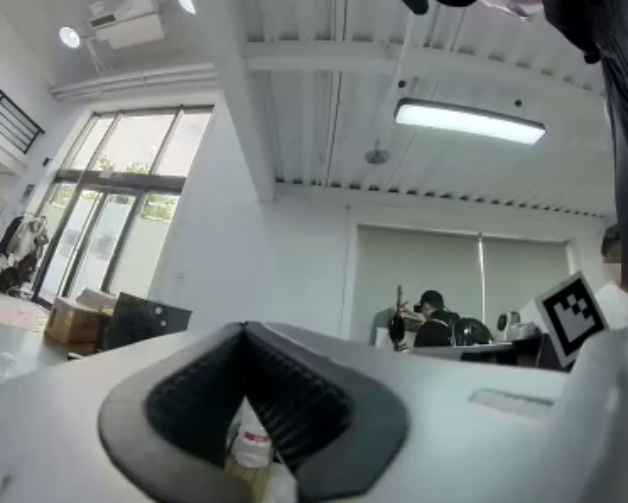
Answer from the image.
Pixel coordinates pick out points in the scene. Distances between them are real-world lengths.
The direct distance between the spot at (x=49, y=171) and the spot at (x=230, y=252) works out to 4.23 m.
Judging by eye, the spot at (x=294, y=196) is 3.25 m from the camera.
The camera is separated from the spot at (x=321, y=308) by 2.95 m.
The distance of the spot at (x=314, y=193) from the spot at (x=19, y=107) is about 5.87 m.
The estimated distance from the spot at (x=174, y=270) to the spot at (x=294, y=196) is 1.81 m.
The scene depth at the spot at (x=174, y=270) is 2.87 m.
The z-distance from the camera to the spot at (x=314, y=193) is 3.28 m.
